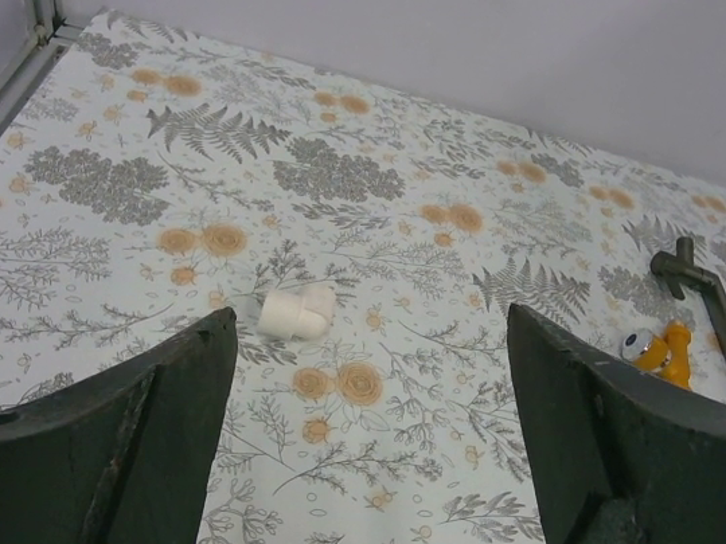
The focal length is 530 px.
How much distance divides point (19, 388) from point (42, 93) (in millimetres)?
329

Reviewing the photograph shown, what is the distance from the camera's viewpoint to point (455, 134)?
2.356 ft

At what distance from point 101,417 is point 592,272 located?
2.050ft

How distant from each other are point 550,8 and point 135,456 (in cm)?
74.1

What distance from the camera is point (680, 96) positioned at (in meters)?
0.760

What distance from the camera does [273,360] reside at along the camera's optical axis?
427mm

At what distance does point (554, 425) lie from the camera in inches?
4.32

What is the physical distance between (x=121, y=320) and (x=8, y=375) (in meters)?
0.079

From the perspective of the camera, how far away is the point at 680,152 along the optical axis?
841 millimetres

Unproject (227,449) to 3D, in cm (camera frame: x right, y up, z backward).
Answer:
(-9.4, -12.4, -37.4)

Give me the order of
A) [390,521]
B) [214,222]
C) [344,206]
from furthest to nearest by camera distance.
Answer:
[344,206]
[214,222]
[390,521]

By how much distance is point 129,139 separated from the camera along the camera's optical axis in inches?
21.00

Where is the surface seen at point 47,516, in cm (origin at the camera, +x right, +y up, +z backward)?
(-3.9, -3.0, -6.6)

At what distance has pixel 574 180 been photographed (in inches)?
29.08

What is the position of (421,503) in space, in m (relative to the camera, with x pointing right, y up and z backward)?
(0.043, -0.170, -0.390)

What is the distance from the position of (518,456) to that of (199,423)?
1.239 feet

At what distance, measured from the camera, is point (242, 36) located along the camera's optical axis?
0.692 meters

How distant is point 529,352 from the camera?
0.128 meters

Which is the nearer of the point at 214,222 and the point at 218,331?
the point at 218,331

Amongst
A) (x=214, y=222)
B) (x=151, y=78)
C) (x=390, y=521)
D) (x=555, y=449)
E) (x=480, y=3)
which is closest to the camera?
(x=555, y=449)

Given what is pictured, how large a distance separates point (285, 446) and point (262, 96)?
1.426ft

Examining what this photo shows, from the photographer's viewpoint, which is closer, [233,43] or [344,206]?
[344,206]

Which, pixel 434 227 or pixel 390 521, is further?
pixel 434 227
